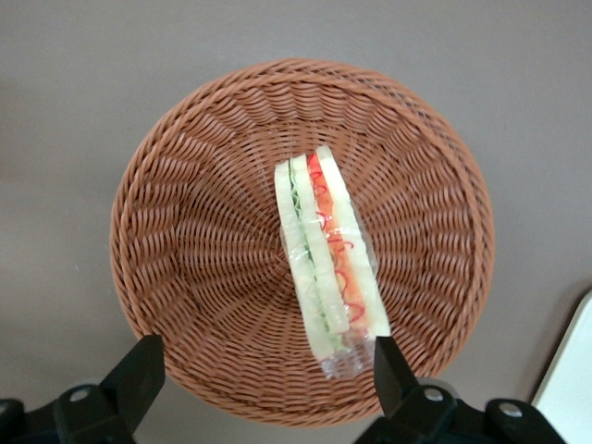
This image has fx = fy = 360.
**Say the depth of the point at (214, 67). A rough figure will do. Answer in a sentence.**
The point at (214, 67) lies at roughly 29 cm from the camera.

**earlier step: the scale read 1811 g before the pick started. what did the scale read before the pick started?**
the scale read 1811 g before the pick started.

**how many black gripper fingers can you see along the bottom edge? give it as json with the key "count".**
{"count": 2}

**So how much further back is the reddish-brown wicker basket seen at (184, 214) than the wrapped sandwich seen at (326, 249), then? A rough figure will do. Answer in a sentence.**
The reddish-brown wicker basket seen at (184, 214) is farther from the camera than the wrapped sandwich seen at (326, 249) by 8 cm.

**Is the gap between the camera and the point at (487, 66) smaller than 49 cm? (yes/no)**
yes

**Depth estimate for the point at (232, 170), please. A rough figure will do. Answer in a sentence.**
The point at (232, 170) has a depth from the camera of 30 cm.

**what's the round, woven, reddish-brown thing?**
a wicker basket

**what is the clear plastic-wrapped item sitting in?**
the wrapped sandwich is in the wicker basket.

